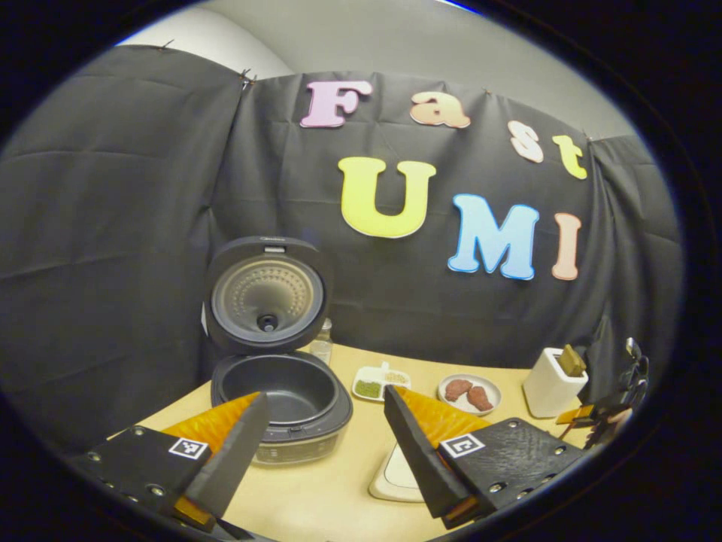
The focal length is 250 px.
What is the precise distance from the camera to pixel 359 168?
0.82m

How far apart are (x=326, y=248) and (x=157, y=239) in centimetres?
64.9

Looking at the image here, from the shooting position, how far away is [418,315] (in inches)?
34.49

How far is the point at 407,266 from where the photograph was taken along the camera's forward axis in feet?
2.81

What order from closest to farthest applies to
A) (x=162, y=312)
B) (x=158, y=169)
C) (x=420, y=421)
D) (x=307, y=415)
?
(x=420, y=421)
(x=307, y=415)
(x=158, y=169)
(x=162, y=312)

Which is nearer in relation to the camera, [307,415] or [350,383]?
[307,415]

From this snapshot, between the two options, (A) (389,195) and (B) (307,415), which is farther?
(A) (389,195)

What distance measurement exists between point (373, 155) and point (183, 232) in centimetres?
81.4

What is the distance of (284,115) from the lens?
31.37 inches

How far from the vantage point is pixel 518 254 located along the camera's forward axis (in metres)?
0.81

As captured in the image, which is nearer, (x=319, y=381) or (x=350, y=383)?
(x=319, y=381)

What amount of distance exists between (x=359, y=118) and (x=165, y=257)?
0.99m

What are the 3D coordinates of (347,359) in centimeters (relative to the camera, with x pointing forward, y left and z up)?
(78.0, 4.2, -34.7)

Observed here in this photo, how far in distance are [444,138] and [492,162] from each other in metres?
0.22

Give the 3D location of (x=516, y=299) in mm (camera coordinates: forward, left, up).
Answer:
(826, -641, -125)

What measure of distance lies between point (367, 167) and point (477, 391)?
94.3 cm

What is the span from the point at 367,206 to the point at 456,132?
534 mm

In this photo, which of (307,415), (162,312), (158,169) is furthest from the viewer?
(162,312)

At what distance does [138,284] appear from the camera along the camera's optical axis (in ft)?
1.87

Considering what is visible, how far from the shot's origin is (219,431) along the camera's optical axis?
7.4 centimetres

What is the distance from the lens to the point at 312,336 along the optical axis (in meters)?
0.49

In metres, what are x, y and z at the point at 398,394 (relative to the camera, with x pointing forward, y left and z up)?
(0.129, -0.025, -0.085)

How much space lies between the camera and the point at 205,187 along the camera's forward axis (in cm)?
79.9
